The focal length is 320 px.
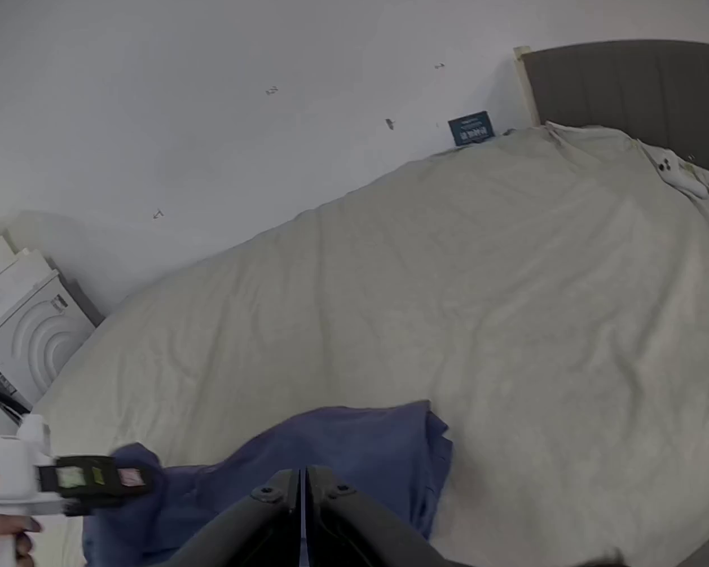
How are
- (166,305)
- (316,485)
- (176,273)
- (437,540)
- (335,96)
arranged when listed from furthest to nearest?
(176,273) → (335,96) → (166,305) → (437,540) → (316,485)

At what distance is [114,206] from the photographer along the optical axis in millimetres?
1111

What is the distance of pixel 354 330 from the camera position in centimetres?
43.2

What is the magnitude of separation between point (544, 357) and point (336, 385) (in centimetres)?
23.1

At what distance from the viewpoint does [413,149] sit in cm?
118.1

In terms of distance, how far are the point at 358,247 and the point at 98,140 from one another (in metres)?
1.228

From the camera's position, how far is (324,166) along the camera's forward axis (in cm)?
117.5

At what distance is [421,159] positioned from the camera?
1130 millimetres

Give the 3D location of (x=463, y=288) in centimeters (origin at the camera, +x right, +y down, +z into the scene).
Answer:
(14.9, 0.4, 42.4)

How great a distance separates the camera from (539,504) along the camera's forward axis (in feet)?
0.582

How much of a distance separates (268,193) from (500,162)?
82.6cm

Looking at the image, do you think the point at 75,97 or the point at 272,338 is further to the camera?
the point at 75,97

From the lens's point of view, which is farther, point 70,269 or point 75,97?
point 70,269

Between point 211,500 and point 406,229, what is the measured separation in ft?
1.859

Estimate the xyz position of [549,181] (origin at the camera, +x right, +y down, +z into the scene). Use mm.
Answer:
(419, -226, 599)

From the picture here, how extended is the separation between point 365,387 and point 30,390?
4.250 feet

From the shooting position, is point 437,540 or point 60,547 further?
point 60,547

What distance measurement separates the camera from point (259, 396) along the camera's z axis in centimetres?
38.0

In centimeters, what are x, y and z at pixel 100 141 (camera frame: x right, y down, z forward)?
(-101.3, -64.7, 98.0)

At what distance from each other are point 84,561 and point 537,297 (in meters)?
0.678

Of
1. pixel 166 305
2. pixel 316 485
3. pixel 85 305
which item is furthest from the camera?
pixel 85 305

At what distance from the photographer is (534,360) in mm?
291

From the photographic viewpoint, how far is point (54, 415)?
54.2 cm
